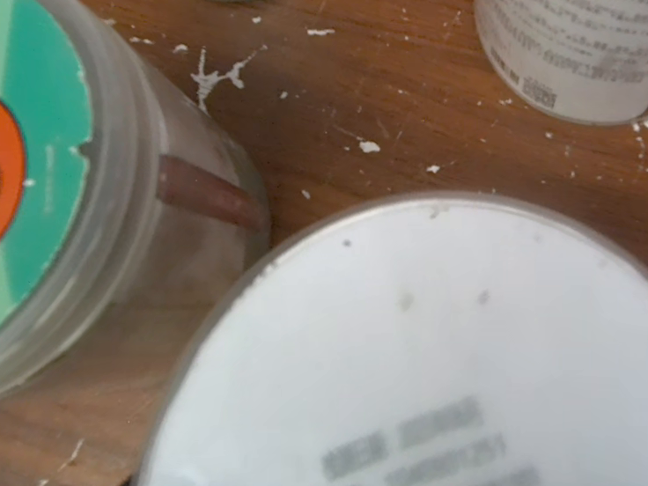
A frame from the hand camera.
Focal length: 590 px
### what's the gap in depth from the surface at (542, 375) to the surface at (18, 216)
Roughly is fine. Write numbers in words.
Five centimetres

### Estimate the true distance between the surface at (18, 216) and the surface at (478, 383). Roughly is fine. Write numbers in words.
Nine centimetres

### The surface at (46, 213) is it farther from camera than the surface at (498, 261)?
Yep

### From the surface at (542, 375), how far is the surface at (644, 86)? Roughly is fine. Write numbers in words.
Eleven centimetres

